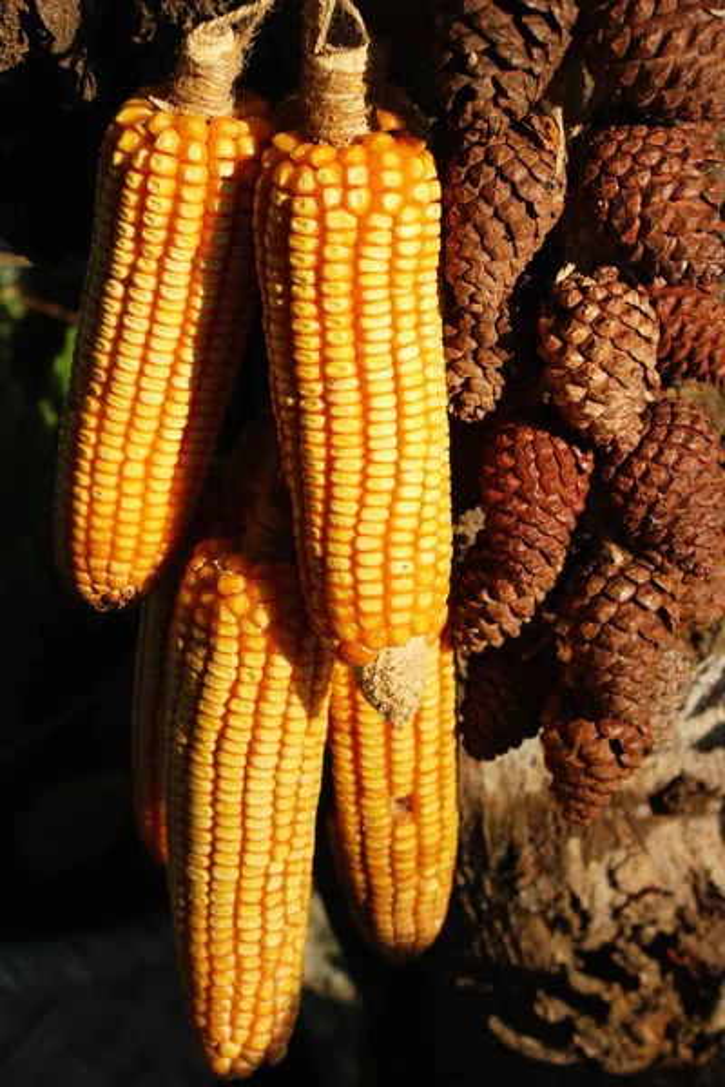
Along the camera's viewing axis, the brown pine cone at pixel <495, 249> is 514 mm out.
The Euclidean distance from the corn cob at pixel <154, 334> to the spot at <673, 511> measures 177 mm.
In the comparison between the dried corn cob at pixel <359, 383> and the hanging corn cob at pixel <241, 794>, the closer to the camera is the dried corn cob.
From where the picture was taken, the corn cob at pixel <154, 334> is about 541 mm away.
In this image, the depth of the pine cone scales at pixel <519, 529> is roughly 547 mm.
Taking depth into account, the dried corn cob at pixel <359, 383> and the brown pine cone at pixel <495, 249> are 60 mm apart.
Of the pair the spot at <622, 903> and the spot at <629, 40>, the one farther out is the spot at <622, 903>.
A straight line from the hanging corn cob at pixel <241, 794> to the pine cone scales at pixel <519, 529> would be 141 mm long.
